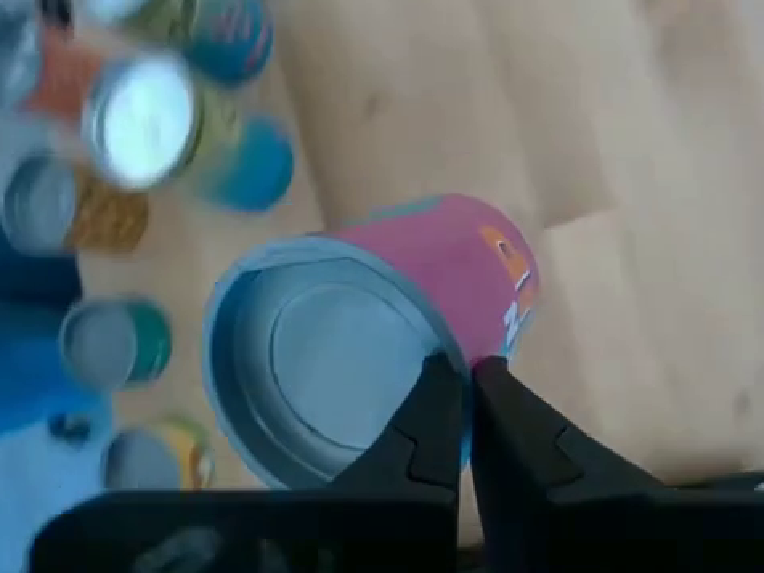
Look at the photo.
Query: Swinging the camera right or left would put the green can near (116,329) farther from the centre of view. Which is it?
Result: right
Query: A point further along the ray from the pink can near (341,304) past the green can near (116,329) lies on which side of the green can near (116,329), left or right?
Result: left
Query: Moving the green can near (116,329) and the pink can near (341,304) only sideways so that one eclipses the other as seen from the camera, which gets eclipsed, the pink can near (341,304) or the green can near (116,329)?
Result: the green can
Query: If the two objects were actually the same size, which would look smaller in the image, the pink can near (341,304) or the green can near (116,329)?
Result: the green can
